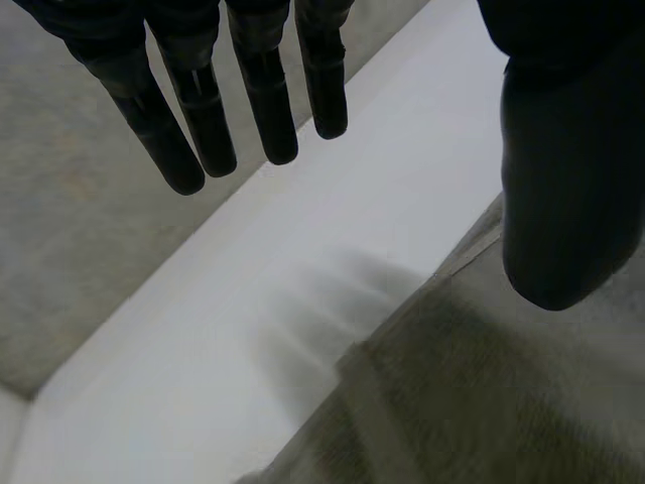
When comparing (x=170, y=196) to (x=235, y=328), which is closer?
(x=235, y=328)

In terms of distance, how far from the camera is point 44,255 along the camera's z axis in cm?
51.7

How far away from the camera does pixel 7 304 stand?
50.7 cm

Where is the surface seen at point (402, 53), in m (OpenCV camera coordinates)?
(0.116, -0.280, 0.576)

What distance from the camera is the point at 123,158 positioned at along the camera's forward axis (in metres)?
0.540

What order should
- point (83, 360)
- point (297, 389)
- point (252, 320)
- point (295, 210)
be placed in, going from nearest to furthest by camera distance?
point (297, 389) < point (252, 320) < point (295, 210) < point (83, 360)

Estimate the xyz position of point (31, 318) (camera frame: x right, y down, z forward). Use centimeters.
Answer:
(-38.9, 9.7, 52.2)

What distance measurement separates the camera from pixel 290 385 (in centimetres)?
22.4

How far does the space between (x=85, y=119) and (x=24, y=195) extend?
0.122 meters

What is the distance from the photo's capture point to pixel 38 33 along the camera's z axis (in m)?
0.473

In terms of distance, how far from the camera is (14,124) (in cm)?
47.8

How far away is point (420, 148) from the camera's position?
1.110ft

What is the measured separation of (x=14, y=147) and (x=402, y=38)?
1.887 feet

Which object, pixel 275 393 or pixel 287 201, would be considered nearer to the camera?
pixel 275 393

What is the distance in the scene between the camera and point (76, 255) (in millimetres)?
533

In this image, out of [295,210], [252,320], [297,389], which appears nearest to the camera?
[297,389]

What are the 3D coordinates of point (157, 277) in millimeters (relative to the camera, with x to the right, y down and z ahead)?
(-231, 45, 550)

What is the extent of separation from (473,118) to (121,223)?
47.3 cm

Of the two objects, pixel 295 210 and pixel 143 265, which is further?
pixel 143 265

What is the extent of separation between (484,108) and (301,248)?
191 millimetres

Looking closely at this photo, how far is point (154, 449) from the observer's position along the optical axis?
0.263 metres

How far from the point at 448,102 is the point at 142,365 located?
38.0cm

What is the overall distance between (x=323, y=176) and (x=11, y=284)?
16.86 inches
